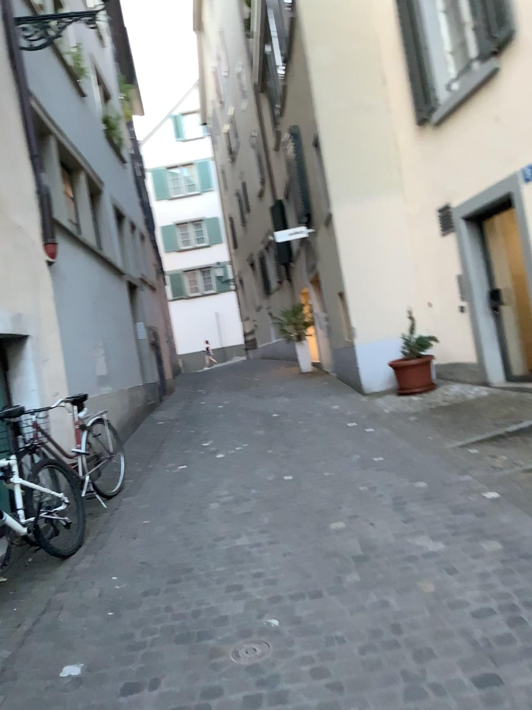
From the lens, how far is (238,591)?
117 inches

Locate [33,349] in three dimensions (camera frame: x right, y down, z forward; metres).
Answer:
(-1.85, 0.02, 4.72)

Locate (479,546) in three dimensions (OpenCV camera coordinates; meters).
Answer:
(1.11, 1.02, 3.04)

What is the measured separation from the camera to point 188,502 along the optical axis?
4594mm

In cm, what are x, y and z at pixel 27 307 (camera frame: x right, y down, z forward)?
(-188, -31, 468)

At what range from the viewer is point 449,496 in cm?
380

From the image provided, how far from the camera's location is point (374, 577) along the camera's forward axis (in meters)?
2.88

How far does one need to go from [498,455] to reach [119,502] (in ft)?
10.00

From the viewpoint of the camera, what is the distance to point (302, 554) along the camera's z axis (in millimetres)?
3273

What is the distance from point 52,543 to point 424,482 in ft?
8.24

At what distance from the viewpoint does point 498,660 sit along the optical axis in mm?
2135

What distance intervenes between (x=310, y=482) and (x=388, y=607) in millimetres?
1983

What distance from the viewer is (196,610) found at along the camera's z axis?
283cm

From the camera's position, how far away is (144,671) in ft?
7.87

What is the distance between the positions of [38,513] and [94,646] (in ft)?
3.95

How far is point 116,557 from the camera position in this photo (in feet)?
12.0
